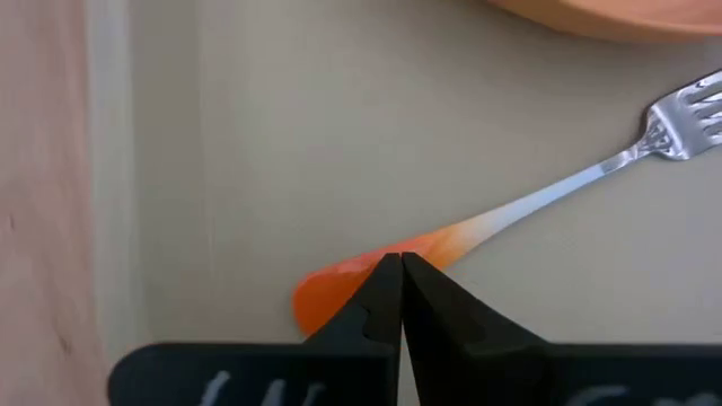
The camera's distance to the spot at pixel (547, 184) comes out to 4.8 inches.
The range from the camera to the spot at pixel (332, 168) is 4.4 inches.
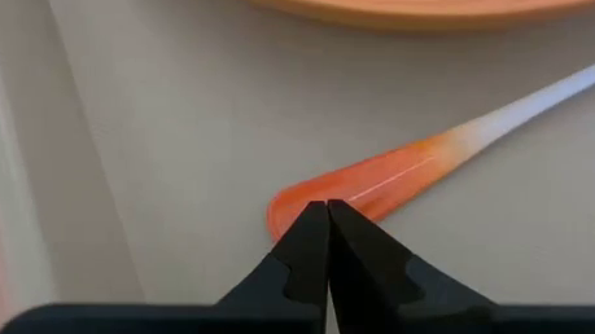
The camera's distance to the spot at pixel (402, 249) comes out to 3.1 inches.
The range from the camera to the spot at pixel (494, 263) is 4.2 inches.
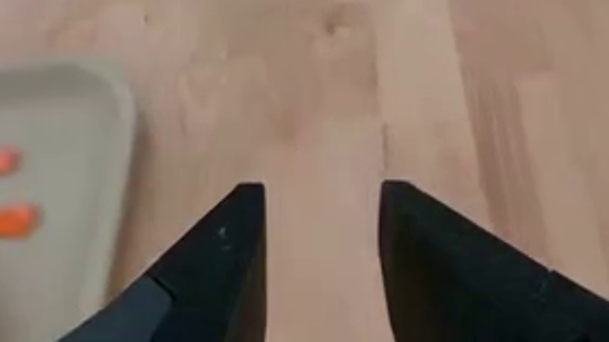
The camera's distance to the spot at pixel (94, 254) comes out to 14.0 inches.
The range from the camera to the spot at pixel (503, 334) is 2.6 inches.
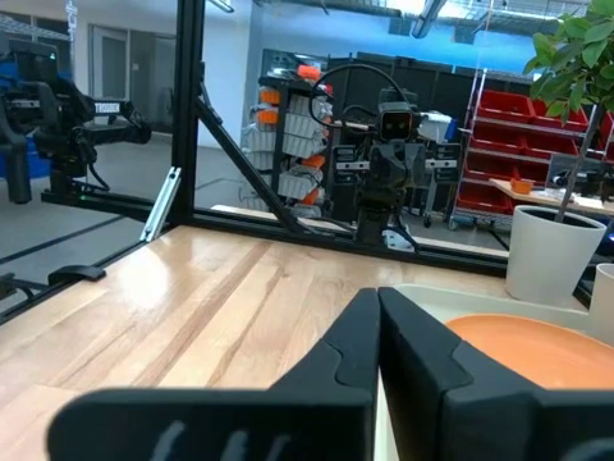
The camera's distance to the spot at pixel (608, 170) comes out to 89.7 inches.
The range from the camera to the spot at pixel (31, 266) is 94.9 inches.
